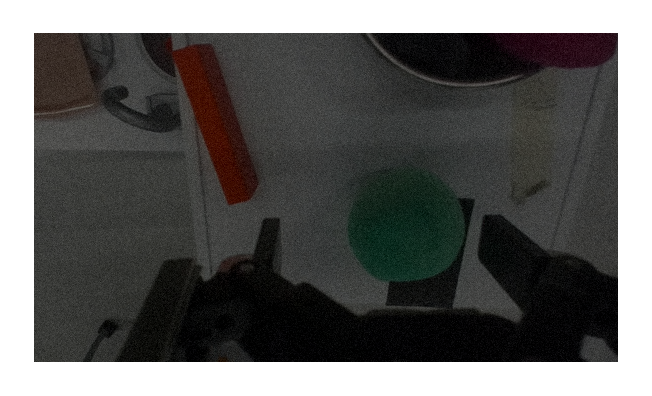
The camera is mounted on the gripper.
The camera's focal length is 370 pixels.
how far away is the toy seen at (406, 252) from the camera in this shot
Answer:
Close to 19.5 cm.
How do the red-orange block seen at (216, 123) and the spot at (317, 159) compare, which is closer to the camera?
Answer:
The red-orange block seen at (216, 123) is nearer the lens.
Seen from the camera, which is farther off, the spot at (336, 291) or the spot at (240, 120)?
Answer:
The spot at (336, 291).
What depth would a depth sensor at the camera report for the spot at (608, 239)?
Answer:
113.4 cm from the camera.
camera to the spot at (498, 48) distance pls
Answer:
17.2 cm from the camera.
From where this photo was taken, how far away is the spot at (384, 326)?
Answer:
It's roughly 8.4 cm from the lens.
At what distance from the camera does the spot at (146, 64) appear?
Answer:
The camera is 58.2 cm from the spot at (146, 64).
